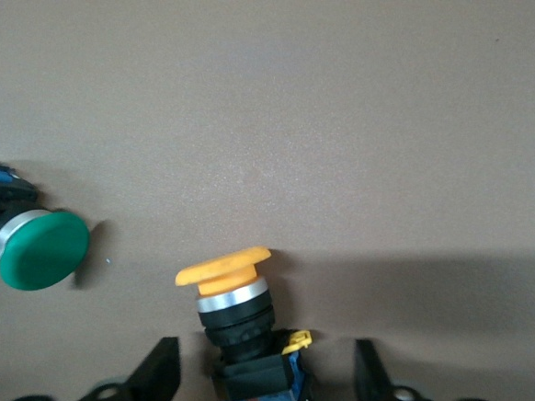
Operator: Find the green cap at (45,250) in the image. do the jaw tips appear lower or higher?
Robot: Lower
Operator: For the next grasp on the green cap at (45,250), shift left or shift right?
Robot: Left
